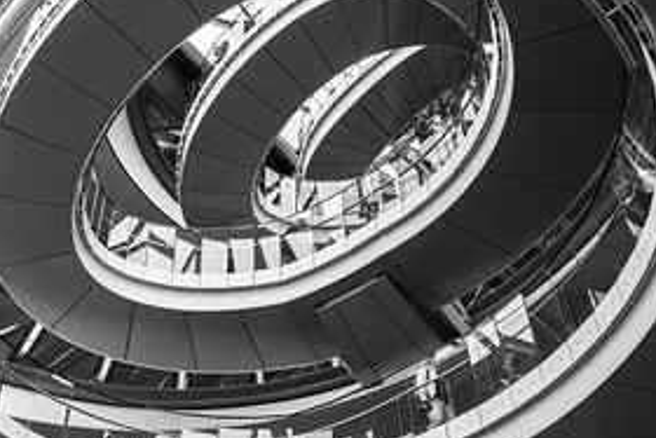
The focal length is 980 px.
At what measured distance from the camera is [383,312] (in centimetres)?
1245

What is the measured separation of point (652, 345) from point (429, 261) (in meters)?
3.97

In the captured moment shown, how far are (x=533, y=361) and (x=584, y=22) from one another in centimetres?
337

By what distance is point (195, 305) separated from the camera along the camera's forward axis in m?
12.4

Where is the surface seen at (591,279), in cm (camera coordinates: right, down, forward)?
(240, 58, 942)

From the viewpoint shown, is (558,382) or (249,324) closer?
(558,382)

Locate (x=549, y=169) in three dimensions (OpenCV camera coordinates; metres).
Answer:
(2.49, -0.53, 11.76)

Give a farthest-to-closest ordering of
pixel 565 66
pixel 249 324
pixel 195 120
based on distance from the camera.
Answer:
pixel 195 120, pixel 249 324, pixel 565 66

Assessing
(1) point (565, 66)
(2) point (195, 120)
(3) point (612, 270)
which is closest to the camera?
(3) point (612, 270)

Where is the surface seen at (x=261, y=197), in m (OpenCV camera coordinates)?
(-1.23, -0.37, 17.88)

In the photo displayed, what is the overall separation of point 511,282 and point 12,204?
712 centimetres

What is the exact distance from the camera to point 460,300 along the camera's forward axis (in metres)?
14.7

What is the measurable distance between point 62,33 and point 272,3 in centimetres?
657

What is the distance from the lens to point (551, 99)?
10983mm

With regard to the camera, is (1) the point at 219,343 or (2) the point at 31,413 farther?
(1) the point at 219,343

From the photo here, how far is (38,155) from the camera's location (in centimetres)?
1081

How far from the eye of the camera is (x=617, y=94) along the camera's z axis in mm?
11094

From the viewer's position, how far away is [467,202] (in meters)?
11.8

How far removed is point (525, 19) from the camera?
1029cm

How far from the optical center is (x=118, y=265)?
12.4 m

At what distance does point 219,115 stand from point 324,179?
19.8 ft

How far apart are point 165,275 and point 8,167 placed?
2.68 meters

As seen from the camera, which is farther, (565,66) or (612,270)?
(565,66)
